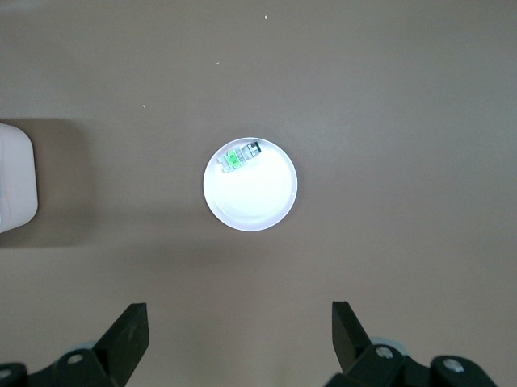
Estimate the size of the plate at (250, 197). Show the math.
Real size ≈ 18.5 cm
Opposite edges: (250, 137), (250, 230)
Apparent size = 230 - 137 = 93 px
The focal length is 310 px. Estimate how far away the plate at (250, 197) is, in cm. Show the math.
Distance = focal length × real size / apparent size = 310 × 18.5 / 93 = 61.7 cm
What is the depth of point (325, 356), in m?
0.671
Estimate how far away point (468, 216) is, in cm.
64.5
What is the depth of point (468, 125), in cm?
62.6
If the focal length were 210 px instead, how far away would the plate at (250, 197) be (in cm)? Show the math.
Distance = focal length × real size / apparent size = 210 × 18.5 / 93 = 41.8 cm
